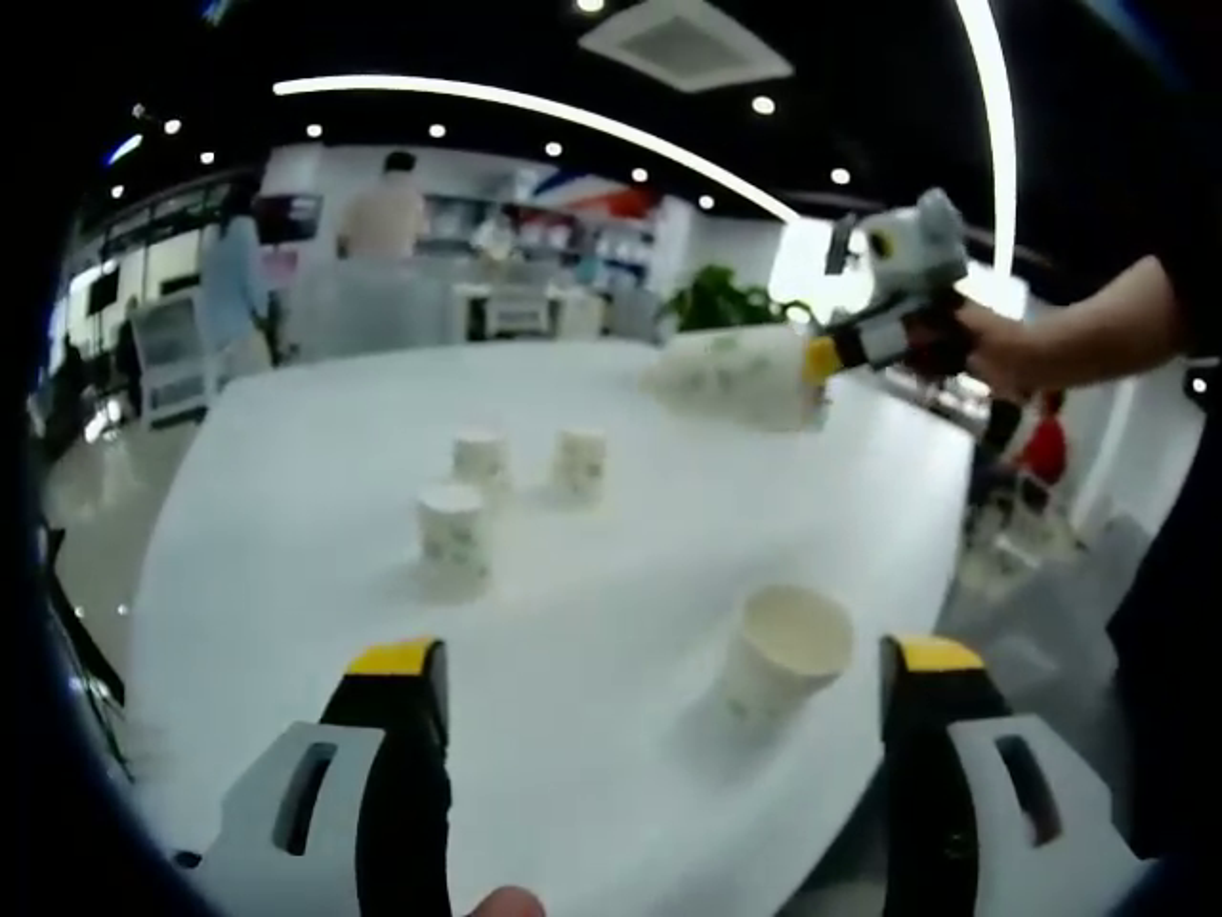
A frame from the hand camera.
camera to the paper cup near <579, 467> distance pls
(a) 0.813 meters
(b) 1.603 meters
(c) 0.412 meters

c

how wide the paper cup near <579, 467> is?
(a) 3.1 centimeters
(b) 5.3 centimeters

b

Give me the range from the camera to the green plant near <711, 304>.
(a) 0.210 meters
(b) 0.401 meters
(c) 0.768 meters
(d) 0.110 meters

c

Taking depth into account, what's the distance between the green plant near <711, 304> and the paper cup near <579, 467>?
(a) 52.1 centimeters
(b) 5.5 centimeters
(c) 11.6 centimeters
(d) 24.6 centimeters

a

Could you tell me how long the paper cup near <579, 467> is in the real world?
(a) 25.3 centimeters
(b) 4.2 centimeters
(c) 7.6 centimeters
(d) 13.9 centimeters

c

